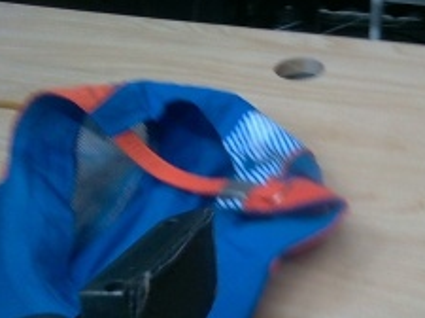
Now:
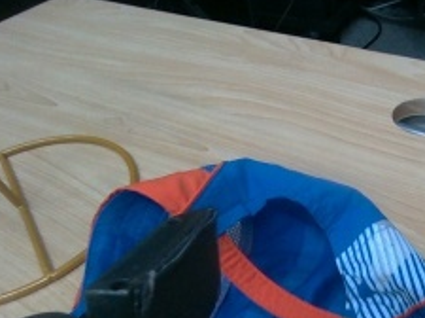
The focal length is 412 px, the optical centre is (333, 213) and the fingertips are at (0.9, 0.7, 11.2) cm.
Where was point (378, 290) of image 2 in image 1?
[258, 160]
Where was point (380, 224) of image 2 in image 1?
[254, 111]
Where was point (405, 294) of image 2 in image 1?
[277, 157]
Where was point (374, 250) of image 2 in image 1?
[251, 128]
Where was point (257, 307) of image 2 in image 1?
[163, 183]
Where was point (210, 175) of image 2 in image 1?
[116, 90]
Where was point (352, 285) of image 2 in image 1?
[238, 160]
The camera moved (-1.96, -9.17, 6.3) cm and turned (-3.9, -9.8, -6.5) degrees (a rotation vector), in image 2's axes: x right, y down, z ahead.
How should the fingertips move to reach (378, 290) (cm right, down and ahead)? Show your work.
In image 1: (258, 160)
Lens distortion: small
With the camera's turn undone = (258, 160) rotated by (3.9, 9.8, 6.5) degrees = (337, 128)
Disparity in y = 128 - 290 = -162 px
Pixels from centre = 128 - 213 = -85 px
Depth = (focal length * move down - pixels from centre * move ahead) / disparity = (412 * (-9.17) - (-85) * 6.3) / (-162) = (-3778.04 - (-535.5)) / (-162) = -3242.54 / (-162) = 20.0 cm
Right of the camera = (x - centre x) * depth / focal length = (378 - 333) * 20.0 / 412 = 2.2 cm
Down from the camera = (y - centre y) * depth / focal length = (290 - 213) * 20.0 / 412 = 3.7 cm
Offset = (right, down, depth) - fingertips = (2.2, 3.7, 20.0) - (0.9, 0.7, 11.2) = (1.3, 3.0, 8.8) cm
Would the fingertips close on that exact spot? no
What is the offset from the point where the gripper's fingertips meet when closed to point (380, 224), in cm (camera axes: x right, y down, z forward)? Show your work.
In image 1: (254, 111)
Lens distortion: small
With the camera's turn undone = (254, 111) rotated by (3.9, 9.8, 6.5) degrees = (338, 78)
Disparity in y = 78 - 224 = -146 px
Pixels from centre = 78 - 213 = -135 px
Depth = (focal length * move down - pixels from centre * move ahead) / disparity = (412 * (-9.17) - (-135) * 6.3) / (-146) = (-3778.04 - (-850.5)) / (-146) = -2927.54 / (-146) = 20.1 cm
Right of the camera = (x - centre x) * depth / focal length = (380 - 333) * 20.1 / 412 = 2.3 cm
Down from the camera = (y - centre y) * depth / focal length = (224 - 213) * 20.1 / 412 = 0.5 cm
Offset = (right, down, depth) - fingertips = (2.3, 0.5, 20.1) - (0.9, 0.7, 11.2) = (1.4, -0.2, 8.9) cm
Would the fingertips close on that exact spot? no
